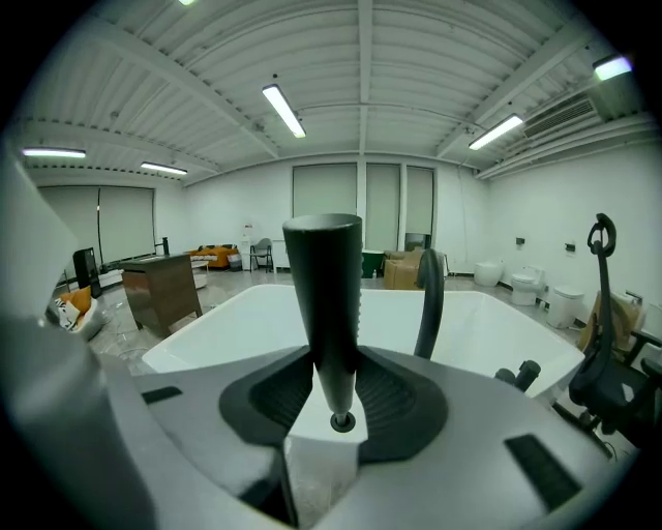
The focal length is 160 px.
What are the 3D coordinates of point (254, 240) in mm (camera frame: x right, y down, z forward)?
(-1994, -685, 3717)

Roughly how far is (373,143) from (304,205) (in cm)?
209.5

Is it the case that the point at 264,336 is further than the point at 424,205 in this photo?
No

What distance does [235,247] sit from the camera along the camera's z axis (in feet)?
12.415

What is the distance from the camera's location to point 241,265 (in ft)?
11.762

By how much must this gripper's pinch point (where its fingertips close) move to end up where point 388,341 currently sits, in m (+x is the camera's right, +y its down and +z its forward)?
(0.314, 0.356, 0.691)

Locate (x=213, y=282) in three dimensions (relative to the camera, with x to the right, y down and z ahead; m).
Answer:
(-2.367, 0.288, 2.652)

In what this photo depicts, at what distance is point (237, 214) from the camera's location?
11.913ft

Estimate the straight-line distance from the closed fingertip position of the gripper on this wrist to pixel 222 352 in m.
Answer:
0.708

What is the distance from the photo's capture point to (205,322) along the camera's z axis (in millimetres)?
494

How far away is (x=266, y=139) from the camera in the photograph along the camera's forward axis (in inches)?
95.75

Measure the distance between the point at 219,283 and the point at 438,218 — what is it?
483.5cm

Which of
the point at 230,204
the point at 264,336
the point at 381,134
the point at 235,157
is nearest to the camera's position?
the point at 264,336

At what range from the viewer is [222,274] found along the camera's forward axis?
3134 millimetres

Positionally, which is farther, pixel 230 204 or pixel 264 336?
pixel 230 204

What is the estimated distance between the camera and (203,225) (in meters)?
3.802

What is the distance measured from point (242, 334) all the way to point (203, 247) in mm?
4718

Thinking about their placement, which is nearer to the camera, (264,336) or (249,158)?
(264,336)

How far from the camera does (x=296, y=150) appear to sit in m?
3.005

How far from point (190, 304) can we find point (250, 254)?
8.048ft

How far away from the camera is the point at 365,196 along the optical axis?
327.8 cm

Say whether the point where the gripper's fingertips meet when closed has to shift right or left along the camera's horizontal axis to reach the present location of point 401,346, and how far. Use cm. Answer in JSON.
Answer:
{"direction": "right", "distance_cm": 39.2}

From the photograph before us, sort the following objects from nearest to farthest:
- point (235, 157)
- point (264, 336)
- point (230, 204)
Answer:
point (264, 336), point (235, 157), point (230, 204)

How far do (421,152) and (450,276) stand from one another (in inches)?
115.08

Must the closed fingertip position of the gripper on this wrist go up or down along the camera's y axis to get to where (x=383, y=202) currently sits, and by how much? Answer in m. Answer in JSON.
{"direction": "up", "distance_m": 1.551}

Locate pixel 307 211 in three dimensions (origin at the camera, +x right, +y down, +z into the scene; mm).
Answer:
(-606, -1332, 3581)

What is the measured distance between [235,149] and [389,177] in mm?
3562
